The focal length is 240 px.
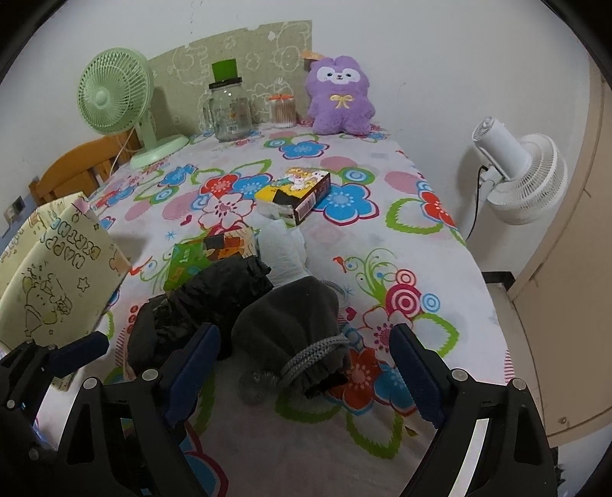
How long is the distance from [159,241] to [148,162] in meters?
0.36

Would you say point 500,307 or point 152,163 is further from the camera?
point 500,307

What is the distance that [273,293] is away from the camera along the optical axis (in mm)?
121

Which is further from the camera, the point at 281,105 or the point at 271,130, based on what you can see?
the point at 271,130

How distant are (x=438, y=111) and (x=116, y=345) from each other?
2.539ft

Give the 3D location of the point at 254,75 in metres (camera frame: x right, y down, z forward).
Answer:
(-0.124, -0.466, 0.441)

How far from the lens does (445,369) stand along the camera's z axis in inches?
2.72

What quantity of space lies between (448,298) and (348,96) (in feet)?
1.37

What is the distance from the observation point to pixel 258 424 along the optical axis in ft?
0.36

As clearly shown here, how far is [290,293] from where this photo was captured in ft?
0.39

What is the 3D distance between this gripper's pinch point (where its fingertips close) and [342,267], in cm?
7.0

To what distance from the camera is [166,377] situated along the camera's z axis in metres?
0.07

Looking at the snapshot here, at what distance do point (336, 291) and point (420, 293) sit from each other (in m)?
0.07

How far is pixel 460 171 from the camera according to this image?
0.58 meters

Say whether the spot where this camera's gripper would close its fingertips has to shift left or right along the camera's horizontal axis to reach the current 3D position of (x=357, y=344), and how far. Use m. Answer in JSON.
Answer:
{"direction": "right", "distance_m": 0.033}

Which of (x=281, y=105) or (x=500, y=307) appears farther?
(x=500, y=307)

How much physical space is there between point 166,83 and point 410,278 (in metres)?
0.74

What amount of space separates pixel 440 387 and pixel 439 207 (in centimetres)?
23.4

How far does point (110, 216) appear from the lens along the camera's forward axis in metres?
0.29

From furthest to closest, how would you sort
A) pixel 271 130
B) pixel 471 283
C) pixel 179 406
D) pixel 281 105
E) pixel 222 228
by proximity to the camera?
pixel 271 130
pixel 281 105
pixel 222 228
pixel 471 283
pixel 179 406

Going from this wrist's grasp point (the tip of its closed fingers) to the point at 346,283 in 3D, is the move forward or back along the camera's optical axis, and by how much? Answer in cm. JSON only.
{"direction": "forward", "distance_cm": 4.4}

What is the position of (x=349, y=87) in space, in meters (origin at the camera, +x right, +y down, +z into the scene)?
(0.091, -0.349, 0.371)

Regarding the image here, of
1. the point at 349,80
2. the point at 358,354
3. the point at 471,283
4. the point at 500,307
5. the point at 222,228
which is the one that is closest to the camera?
the point at 358,354

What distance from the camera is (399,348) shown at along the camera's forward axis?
95 mm

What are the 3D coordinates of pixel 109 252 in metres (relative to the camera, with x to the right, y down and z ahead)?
(-0.183, -0.009, 0.166)

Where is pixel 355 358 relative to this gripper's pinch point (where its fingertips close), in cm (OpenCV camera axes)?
(3.1, 2.2, 0.4)

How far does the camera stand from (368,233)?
0.21m
